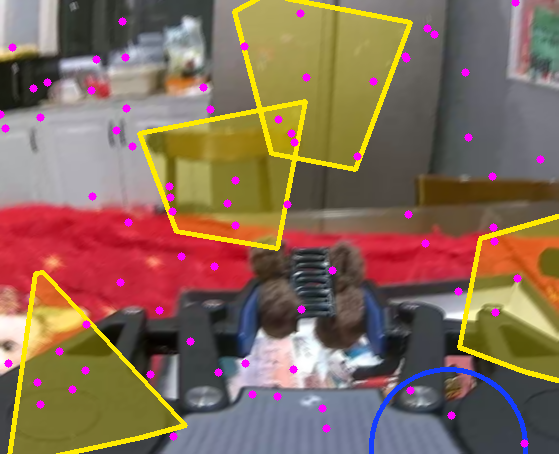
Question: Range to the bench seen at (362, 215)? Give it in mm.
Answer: 544 millimeters.

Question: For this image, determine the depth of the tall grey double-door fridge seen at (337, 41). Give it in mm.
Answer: 1199 millimeters.

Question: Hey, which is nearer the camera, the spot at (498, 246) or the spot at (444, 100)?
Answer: The spot at (498, 246).

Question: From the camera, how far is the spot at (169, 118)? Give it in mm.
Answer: 1578 millimeters.

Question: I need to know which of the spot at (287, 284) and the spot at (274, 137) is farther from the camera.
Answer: The spot at (274, 137).

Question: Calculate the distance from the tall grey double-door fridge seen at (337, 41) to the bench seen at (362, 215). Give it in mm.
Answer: 928 millimeters.

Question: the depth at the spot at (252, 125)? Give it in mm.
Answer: 1302 millimeters.

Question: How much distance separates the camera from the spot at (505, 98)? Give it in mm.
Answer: 1043 millimeters.

